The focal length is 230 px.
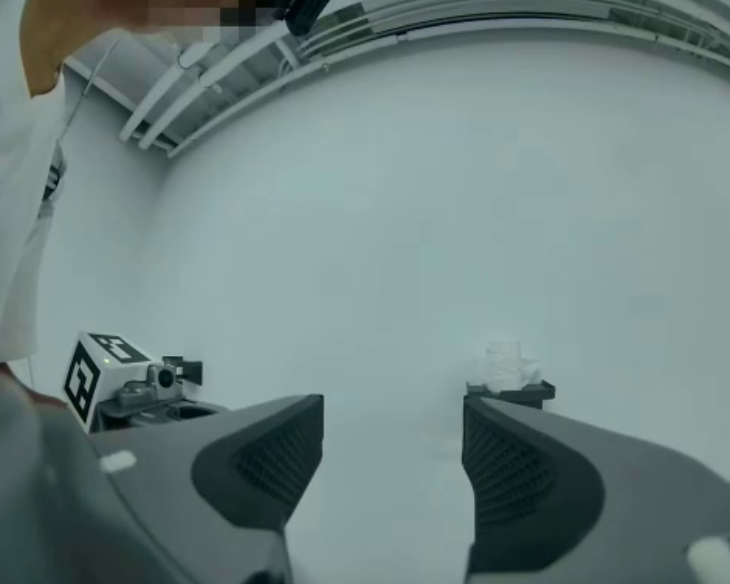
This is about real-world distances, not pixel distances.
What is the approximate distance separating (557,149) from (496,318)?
559mm

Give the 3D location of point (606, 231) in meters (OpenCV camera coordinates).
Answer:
(0.609, -0.156, 0.403)

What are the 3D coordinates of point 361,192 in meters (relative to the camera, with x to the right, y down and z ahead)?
(-0.014, -0.319, 0.722)

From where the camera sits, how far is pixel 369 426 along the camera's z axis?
559 mm

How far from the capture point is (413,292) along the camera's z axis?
0.587 m

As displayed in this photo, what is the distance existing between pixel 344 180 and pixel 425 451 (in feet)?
2.770

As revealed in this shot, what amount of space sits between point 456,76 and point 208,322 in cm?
143.7

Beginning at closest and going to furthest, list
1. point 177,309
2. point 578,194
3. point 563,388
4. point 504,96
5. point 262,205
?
point 563,388
point 578,194
point 504,96
point 262,205
point 177,309

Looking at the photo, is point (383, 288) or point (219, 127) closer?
point (383, 288)

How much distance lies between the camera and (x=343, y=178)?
0.768 metres

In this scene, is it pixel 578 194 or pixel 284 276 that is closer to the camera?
pixel 578 194

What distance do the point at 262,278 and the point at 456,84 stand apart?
3.423ft

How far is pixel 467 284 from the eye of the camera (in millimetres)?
535

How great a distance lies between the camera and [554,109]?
1.691 feet

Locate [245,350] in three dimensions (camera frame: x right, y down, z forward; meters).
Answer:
(-0.425, 0.206, 0.788)

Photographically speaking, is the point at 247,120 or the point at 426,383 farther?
the point at 247,120

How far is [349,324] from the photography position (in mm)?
641

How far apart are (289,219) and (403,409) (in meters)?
0.729

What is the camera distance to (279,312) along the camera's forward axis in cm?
75.3

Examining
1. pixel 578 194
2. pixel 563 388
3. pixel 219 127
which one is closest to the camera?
pixel 563 388

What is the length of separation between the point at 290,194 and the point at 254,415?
0.930 m

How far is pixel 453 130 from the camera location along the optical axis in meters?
0.643

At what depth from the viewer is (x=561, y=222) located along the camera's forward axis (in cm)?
46.1
